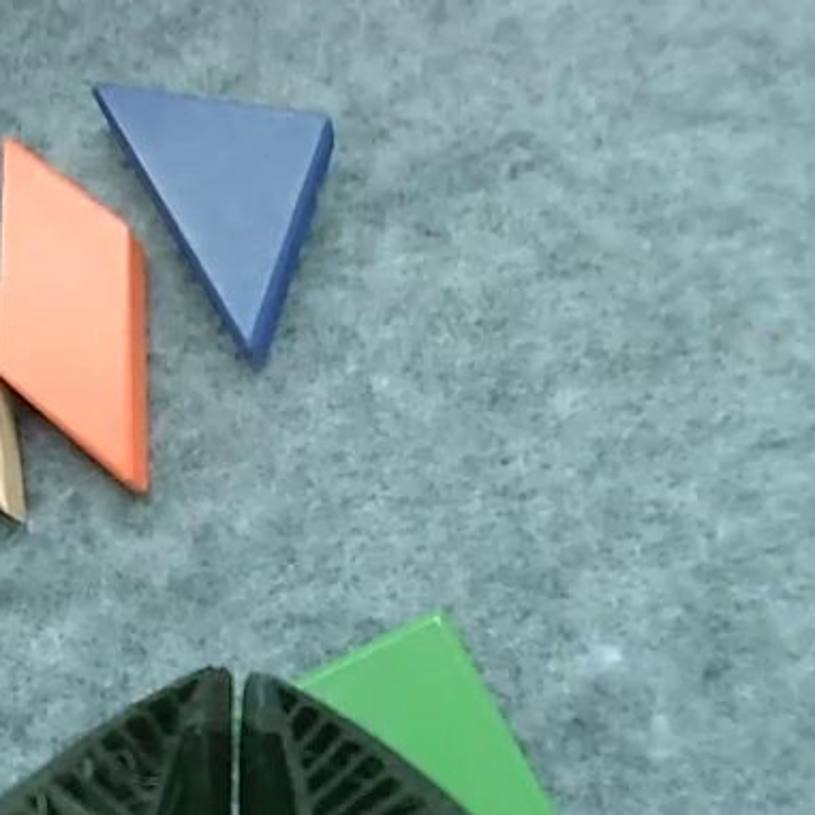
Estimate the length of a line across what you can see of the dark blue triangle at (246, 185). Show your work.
Physical size ~ 3.3 cm
Edge pixels: (171, 229), (334, 134)
Size in pixels = sqrt((334 - 171)**2 + (229 - 134)**2) = 189 px
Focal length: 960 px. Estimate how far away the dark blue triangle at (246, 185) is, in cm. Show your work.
Distance from the camera = focal length * physical size / size in pixels = 960 * 3.3 / 189 = 16.8 cm
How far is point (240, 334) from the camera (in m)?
0.162
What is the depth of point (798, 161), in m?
0.167
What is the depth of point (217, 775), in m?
0.113
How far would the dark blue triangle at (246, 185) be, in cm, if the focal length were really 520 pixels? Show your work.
Distance from the camera = focal length * physical size / size in pixels = 520 * 3.3 / 189 = 9.1 cm
